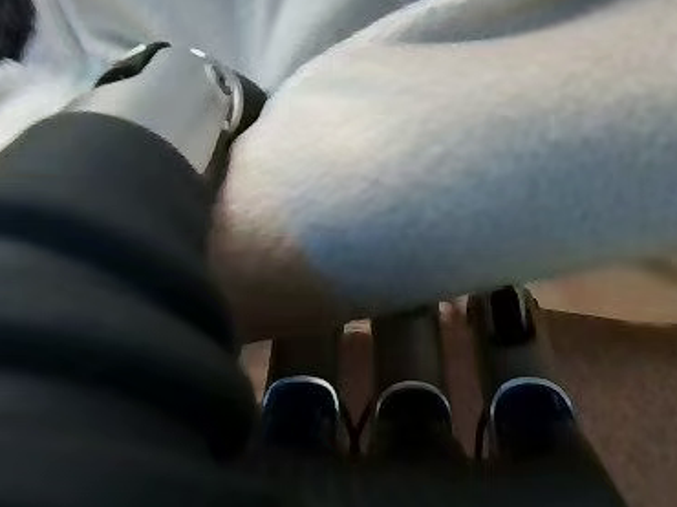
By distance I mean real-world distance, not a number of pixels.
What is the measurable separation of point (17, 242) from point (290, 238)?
3.3 cm

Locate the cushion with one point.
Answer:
(526, 41)

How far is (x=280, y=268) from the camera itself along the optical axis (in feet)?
0.253

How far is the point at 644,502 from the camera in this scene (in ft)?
1.274

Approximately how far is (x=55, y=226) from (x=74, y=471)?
0.068 ft

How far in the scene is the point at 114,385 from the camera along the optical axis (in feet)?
0.169

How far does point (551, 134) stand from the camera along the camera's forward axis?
0.068m

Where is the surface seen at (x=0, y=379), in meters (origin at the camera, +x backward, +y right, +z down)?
(-0.047, -0.026, 0.010)

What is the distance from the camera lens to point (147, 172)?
0.212 feet

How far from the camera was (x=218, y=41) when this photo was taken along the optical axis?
100 mm

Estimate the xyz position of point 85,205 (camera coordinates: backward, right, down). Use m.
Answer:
(-0.054, -0.024, -0.005)

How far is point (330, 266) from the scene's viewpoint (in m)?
0.076

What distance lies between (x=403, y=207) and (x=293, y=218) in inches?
0.59

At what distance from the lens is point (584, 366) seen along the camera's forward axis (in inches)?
15.30

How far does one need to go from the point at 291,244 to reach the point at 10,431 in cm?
3.9
